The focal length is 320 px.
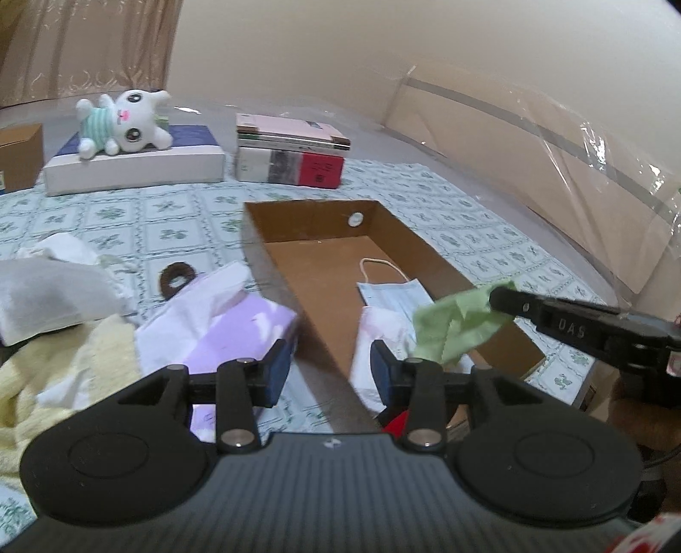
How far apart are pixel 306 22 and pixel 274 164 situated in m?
1.092

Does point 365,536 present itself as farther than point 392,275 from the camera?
No

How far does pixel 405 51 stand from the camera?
1454mm

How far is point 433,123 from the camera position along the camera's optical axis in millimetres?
1458

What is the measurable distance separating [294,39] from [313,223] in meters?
1.255

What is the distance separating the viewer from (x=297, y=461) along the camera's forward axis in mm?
54

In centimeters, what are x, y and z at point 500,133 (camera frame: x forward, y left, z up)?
(116.8, -70.6, 62.1)

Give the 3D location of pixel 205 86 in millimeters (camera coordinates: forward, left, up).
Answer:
(1117, 582, 822)

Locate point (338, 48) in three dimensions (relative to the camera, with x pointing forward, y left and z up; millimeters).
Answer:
(1291, 4, 1127)

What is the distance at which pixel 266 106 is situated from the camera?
1.307 metres

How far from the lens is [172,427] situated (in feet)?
0.191

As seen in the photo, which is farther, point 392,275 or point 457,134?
point 457,134

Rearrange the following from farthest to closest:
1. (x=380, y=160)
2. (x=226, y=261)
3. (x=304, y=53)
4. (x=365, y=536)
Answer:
(x=304, y=53), (x=380, y=160), (x=226, y=261), (x=365, y=536)

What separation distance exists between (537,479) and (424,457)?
2.4 centimetres

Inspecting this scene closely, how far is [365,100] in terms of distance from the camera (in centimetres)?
156.2

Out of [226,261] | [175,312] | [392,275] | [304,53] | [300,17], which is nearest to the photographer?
[175,312]

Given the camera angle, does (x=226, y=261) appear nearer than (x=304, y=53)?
Yes

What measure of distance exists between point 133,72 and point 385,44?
151.4cm

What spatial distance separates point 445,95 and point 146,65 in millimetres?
1737

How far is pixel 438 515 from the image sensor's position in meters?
0.040

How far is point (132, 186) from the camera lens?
46.3 centimetres

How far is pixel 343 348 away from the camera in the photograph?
314 mm

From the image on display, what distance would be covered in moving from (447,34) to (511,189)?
959 mm
